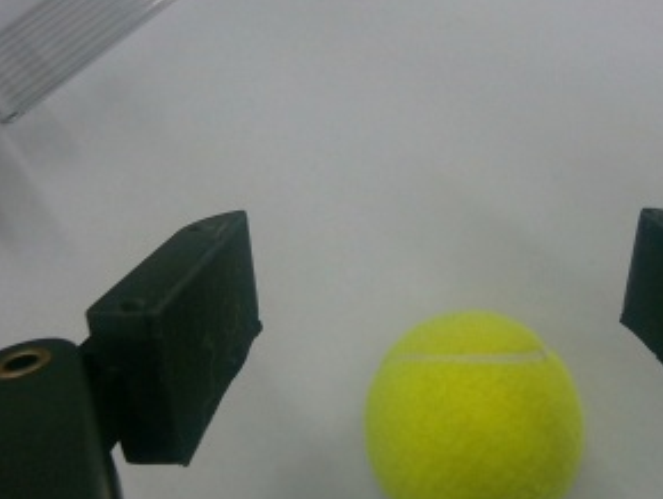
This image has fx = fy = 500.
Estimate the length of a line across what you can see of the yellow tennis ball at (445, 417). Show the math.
Actual span ≈ 6.2 cm
Opposite edges: (364, 417), (581, 417)
Apparent span = 581 - 364 = 217 px
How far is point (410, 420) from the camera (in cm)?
13.3
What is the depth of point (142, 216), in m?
0.259
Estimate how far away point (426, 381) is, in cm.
13.5
